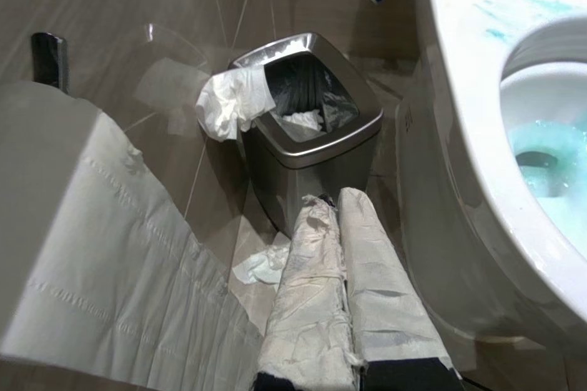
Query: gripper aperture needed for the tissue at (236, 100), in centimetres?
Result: 10.4 centimetres.
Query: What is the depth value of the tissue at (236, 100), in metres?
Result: 0.574 metres.
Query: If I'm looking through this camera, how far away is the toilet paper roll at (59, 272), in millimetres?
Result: 150 millimetres.
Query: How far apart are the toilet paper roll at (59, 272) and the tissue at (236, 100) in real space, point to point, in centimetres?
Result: 46.7 centimetres.
